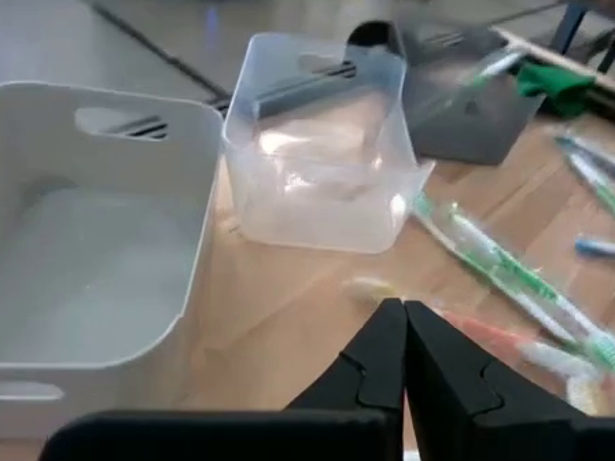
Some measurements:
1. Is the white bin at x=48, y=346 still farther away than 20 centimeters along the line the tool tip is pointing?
No.
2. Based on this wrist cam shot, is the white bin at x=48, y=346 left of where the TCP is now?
Yes.
